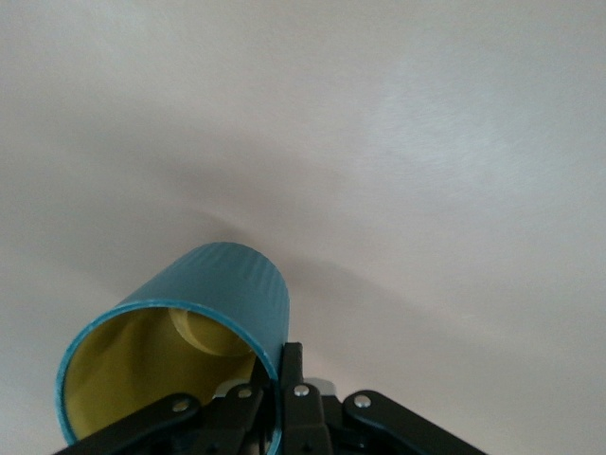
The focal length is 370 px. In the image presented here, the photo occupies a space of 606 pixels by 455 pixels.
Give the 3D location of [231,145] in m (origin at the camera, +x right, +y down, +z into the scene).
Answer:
(-0.056, -0.063, 0.276)

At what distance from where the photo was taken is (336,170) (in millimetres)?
275

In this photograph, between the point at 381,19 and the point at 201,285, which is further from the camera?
the point at 381,19

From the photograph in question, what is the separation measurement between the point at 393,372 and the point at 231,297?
0.726 feet

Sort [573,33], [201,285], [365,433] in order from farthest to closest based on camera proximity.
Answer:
1. [573,33]
2. [201,285]
3. [365,433]

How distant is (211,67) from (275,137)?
0.222 feet

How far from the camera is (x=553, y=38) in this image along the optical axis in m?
0.25

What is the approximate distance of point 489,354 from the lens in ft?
0.98

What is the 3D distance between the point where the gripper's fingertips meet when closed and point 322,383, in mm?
35

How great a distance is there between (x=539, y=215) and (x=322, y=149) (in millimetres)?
170

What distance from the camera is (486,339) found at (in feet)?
0.97

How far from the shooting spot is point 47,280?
31.0 cm

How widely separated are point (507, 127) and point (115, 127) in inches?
11.49

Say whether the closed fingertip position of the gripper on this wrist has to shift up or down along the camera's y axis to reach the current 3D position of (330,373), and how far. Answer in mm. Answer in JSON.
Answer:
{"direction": "down", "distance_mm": 63}

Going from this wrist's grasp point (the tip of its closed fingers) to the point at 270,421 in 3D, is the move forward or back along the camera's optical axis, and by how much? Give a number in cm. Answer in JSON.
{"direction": "back", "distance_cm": 3.5}

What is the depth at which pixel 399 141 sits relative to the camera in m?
0.27

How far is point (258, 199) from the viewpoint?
0.931 feet

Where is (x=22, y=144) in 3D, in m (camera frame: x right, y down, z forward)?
(-0.223, -0.067, 0.286)

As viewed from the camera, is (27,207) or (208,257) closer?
(208,257)

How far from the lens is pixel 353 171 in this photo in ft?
0.90

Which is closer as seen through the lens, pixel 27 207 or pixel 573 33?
pixel 573 33

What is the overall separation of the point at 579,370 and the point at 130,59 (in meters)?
0.43

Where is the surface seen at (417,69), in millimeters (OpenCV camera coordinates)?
(79, -112, 257)

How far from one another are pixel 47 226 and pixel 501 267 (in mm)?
367

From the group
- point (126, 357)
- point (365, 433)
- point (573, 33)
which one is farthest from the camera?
point (573, 33)

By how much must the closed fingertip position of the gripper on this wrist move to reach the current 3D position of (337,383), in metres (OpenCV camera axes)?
(0.038, 0.073, 0.150)

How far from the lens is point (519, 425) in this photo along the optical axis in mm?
311
